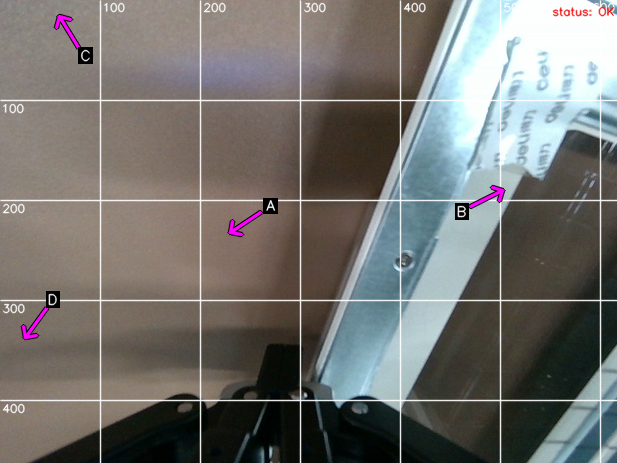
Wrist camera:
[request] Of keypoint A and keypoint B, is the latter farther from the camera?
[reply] no
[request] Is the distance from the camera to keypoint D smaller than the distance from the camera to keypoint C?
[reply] no
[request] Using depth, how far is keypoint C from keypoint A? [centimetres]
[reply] 7.7 cm
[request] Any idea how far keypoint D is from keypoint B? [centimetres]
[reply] 16.8 cm
